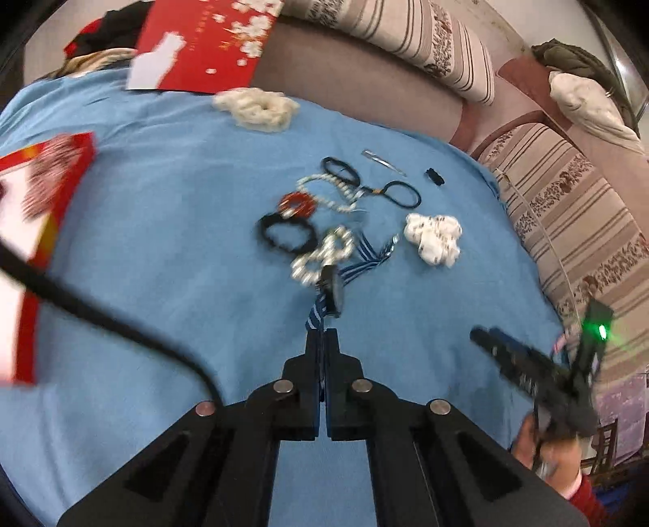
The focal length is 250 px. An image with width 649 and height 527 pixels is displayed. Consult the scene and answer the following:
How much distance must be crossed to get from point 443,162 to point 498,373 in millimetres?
473

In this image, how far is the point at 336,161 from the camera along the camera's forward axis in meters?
0.304

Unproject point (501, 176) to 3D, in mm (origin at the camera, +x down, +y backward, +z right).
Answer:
(-271, -539, 511)

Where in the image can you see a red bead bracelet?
(296,204)

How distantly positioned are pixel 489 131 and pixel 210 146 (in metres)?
0.766

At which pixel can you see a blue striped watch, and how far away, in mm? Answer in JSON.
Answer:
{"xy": [334, 290], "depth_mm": 175}

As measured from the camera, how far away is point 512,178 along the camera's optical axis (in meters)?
0.510

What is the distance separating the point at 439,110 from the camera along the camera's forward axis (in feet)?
1.623

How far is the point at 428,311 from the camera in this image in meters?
0.253

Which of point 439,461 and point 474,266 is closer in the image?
point 439,461

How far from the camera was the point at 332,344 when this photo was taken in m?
0.105

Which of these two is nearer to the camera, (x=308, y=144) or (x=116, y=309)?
(x=116, y=309)

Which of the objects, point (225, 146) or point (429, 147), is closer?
point (225, 146)

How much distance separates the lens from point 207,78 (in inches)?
11.51

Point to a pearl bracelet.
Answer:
[323, 255]

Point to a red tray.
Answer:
[45,227]

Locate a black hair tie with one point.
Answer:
[286,235]

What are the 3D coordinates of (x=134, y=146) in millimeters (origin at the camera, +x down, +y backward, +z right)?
(-149, -207, -224)

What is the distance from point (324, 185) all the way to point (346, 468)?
28.4 centimetres

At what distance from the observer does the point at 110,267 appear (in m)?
0.146

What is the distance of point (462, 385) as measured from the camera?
218 mm

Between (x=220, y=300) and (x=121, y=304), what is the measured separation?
81mm
